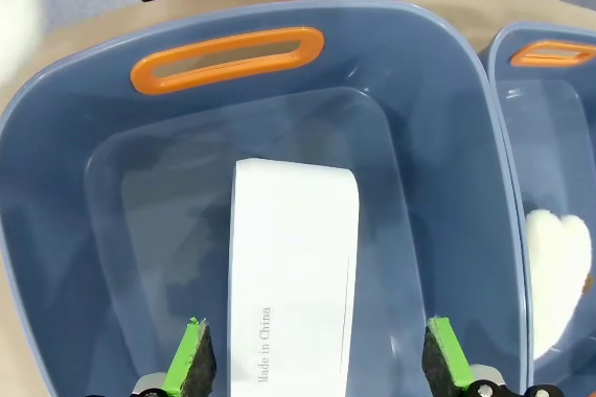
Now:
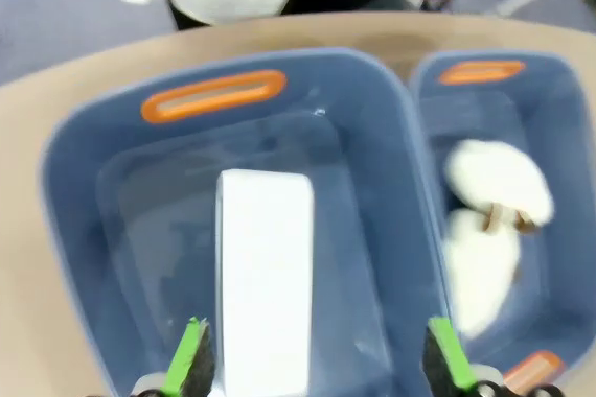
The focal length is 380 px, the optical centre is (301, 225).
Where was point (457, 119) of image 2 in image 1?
[522, 110]
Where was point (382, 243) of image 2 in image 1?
[439, 259]
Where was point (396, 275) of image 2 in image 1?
[456, 300]
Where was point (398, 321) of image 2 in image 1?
hidden
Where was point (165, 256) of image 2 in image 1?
[166, 266]
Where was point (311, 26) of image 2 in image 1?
out of view
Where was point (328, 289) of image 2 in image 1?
[368, 313]
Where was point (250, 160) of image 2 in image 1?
[276, 148]
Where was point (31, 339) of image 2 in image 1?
[12, 353]
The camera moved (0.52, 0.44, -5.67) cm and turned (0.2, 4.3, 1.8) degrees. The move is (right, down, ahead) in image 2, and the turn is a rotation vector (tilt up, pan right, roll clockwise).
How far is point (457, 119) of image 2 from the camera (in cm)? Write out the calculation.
Same point in image 1: (522, 110)
Lens distortion: too large to triangulate
Depth ≈ 31.1 cm
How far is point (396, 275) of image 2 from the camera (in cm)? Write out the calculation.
Same point in image 1: (456, 300)
Lens distortion: too large to triangulate
Depth ≈ 25.6 cm
